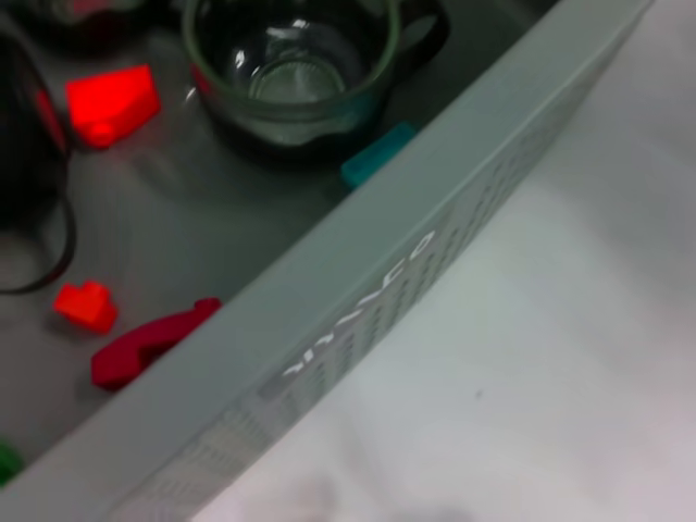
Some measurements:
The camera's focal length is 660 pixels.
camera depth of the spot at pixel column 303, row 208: 259 mm
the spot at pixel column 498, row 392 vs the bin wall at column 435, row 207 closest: the bin wall at column 435, row 207
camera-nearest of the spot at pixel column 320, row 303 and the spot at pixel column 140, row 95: the spot at pixel column 320, row 303
